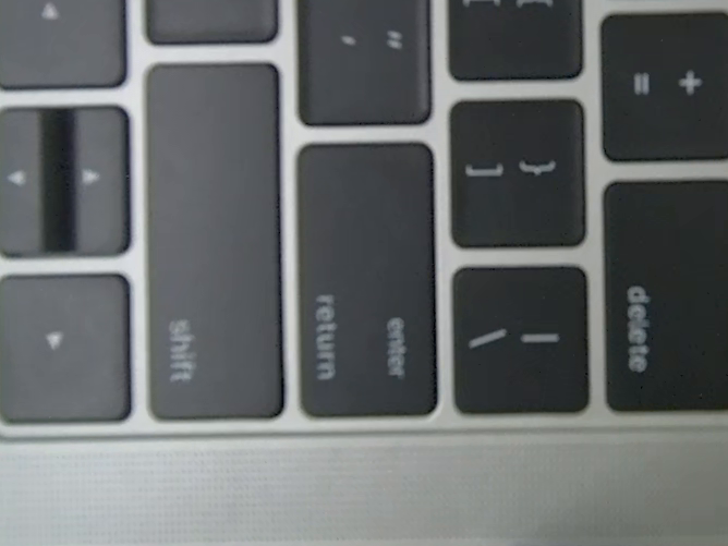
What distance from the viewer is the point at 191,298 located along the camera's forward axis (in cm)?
9.9

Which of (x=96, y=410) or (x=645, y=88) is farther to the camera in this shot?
(x=96, y=410)

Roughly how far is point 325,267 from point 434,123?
2.1cm

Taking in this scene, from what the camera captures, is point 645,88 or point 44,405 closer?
point 645,88

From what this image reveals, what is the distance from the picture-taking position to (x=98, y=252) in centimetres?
10.2

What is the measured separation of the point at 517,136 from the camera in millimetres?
86

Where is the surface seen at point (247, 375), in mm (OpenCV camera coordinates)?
(-13, 11, 99)

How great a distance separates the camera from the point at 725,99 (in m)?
0.078

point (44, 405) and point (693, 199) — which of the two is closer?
point (693, 199)

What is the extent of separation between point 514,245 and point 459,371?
0.052ft

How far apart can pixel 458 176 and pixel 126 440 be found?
0.051m

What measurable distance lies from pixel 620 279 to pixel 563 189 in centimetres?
1.2

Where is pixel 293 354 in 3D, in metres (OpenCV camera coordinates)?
(-0.007, 0.009, 0.097)

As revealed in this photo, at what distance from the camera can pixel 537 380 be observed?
0.089 meters

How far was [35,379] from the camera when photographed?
0.348 feet

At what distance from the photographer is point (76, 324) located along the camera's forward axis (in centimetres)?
10.4

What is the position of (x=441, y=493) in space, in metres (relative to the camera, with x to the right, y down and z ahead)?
(0.010, 0.025, 0.094)

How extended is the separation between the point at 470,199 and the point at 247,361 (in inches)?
1.29

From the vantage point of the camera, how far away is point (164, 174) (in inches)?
3.88

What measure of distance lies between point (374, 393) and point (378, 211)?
0.021 metres

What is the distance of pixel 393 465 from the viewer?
0.095 meters
